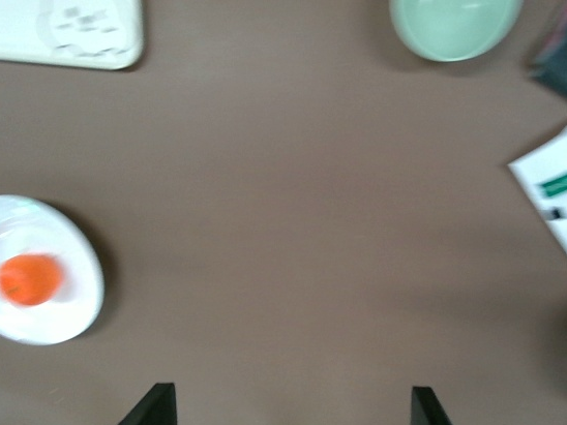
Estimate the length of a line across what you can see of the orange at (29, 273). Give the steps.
Real size ≈ 7.1 cm
Endpoints: (29, 254), (29, 305)
Size in pixels = 305 − 254 = 51 px
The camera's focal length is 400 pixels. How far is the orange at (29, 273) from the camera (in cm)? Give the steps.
Distance = focal length × real size ÷ size in pixels = 400 × 7.1 ÷ 51 = 55.7 cm
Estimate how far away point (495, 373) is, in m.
0.58
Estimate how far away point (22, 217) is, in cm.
56.1
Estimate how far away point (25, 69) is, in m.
0.52
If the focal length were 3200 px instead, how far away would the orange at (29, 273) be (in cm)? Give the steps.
Distance = focal length × real size ÷ size in pixels = 3200 × 7.1 ÷ 51 = 445.5 cm
